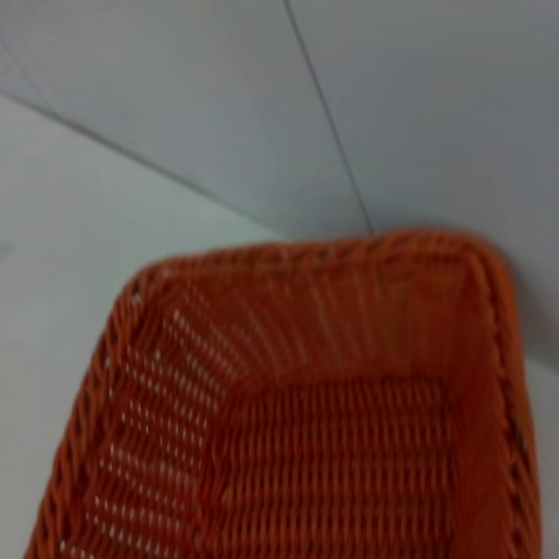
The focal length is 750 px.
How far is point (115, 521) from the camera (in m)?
0.338
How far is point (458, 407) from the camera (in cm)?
36.8
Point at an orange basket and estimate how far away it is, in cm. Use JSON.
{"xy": [301, 422], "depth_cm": 39.4}
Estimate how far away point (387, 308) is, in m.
0.359
